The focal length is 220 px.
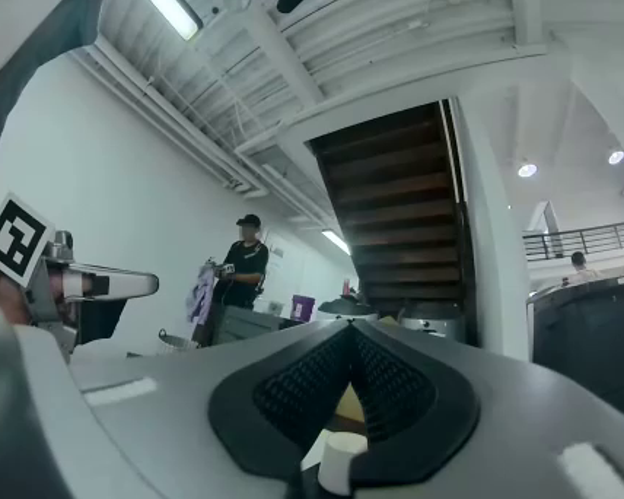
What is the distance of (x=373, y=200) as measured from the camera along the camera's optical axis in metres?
2.057

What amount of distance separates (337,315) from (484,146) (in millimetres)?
1536

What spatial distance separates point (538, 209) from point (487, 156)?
7.091 metres

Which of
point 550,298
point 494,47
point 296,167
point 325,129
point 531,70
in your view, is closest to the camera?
point 550,298

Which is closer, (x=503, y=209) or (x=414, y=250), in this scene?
(x=503, y=209)

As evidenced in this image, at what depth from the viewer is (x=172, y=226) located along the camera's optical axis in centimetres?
227.8

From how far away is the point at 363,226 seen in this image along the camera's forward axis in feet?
7.594

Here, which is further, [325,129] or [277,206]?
[277,206]

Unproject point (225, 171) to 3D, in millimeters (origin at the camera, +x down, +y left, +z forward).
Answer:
(-921, 1086, 2567)

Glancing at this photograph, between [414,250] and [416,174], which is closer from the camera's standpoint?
[416,174]

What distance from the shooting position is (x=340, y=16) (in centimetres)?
97.3

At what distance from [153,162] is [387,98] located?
241.1cm

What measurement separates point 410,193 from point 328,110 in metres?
1.022

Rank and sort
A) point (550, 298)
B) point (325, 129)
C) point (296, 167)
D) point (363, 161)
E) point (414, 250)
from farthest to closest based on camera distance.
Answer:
point (296, 167)
point (414, 250)
point (363, 161)
point (325, 129)
point (550, 298)

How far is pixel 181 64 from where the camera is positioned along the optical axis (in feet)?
4.990

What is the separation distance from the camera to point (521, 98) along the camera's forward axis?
7.944ft

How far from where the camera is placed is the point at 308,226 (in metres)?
3.506

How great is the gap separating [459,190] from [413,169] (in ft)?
2.101

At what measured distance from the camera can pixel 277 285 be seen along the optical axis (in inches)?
128.36

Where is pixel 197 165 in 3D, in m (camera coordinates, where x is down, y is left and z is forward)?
(-0.958, 1.405, 2.453)

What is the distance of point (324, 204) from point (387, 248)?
3.655 ft

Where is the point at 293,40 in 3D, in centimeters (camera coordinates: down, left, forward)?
(-150.3, 20.5, 120.5)

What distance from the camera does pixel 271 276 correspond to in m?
3.193
